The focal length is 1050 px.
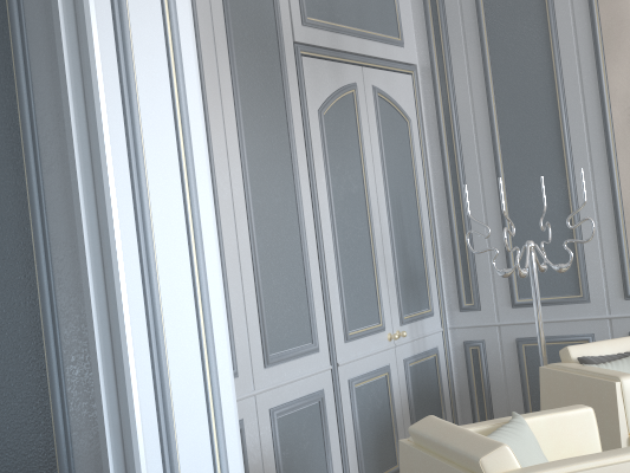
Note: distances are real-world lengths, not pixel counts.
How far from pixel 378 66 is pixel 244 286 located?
1.65 meters

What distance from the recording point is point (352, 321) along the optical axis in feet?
15.4

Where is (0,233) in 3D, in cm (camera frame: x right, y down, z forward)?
(-61, -1, 206)

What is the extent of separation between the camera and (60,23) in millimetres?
1942

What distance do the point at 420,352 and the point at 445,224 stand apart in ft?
2.38

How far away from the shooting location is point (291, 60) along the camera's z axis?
4479 millimetres

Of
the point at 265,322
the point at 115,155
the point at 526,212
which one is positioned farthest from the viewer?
the point at 526,212

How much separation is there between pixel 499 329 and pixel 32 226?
3767 mm

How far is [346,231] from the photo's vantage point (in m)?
4.74

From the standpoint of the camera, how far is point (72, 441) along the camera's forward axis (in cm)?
200

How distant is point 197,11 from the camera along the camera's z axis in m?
3.95

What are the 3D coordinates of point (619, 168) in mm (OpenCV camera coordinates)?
(1489, -331, 5040)

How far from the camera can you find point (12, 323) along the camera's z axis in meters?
2.06

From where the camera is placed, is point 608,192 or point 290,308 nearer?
point 290,308

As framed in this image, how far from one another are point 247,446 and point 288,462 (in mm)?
287

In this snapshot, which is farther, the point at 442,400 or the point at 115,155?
the point at 442,400

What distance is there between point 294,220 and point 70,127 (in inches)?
97.1

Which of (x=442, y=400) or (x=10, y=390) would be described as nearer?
(x=10, y=390)

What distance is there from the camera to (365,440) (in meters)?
4.70

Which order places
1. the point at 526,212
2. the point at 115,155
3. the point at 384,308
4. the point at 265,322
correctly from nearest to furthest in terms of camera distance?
the point at 115,155 < the point at 265,322 < the point at 384,308 < the point at 526,212

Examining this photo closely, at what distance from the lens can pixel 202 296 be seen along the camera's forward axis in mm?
2124

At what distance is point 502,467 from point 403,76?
302 centimetres

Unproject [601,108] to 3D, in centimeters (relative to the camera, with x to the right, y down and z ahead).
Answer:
(141, -63, 507)
